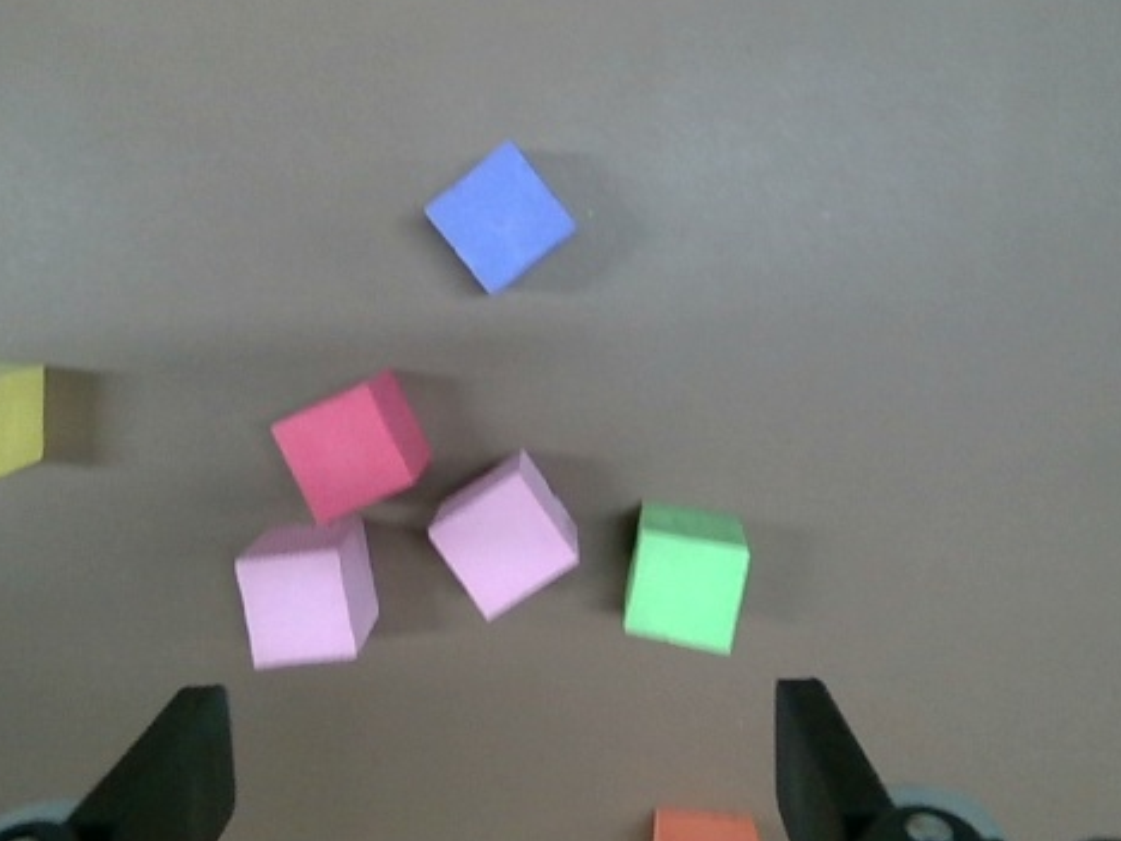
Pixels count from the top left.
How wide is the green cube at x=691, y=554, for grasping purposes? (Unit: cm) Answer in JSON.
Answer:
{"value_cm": 6}
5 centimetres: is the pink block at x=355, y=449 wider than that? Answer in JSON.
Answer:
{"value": true}
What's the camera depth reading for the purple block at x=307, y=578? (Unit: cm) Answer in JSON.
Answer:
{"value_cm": 51}
